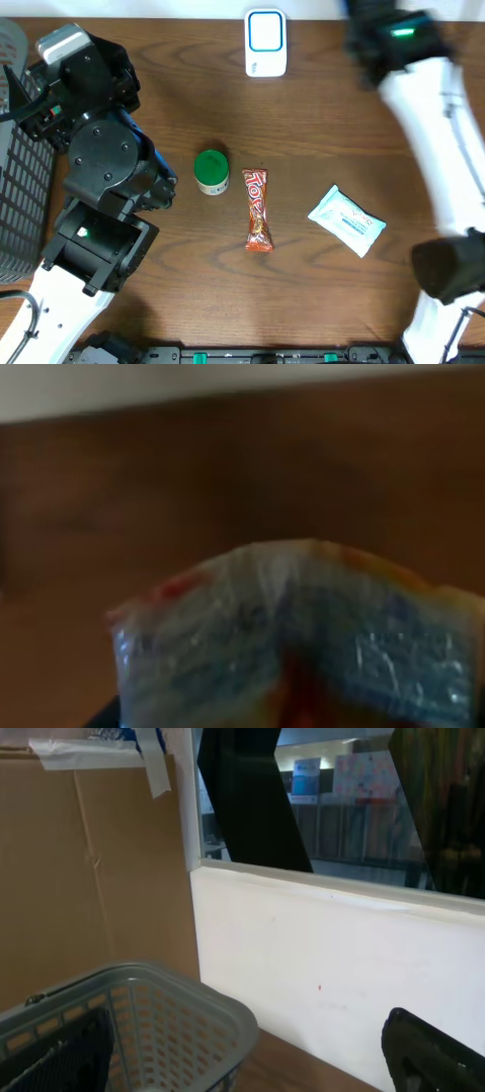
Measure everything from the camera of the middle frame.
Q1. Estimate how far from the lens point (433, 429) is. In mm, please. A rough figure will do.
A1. around 482 millimeters

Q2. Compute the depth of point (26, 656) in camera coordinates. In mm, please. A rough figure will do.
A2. around 369 millimeters

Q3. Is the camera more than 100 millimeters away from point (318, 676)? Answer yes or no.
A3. no

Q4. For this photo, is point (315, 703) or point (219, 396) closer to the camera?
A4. point (315, 703)

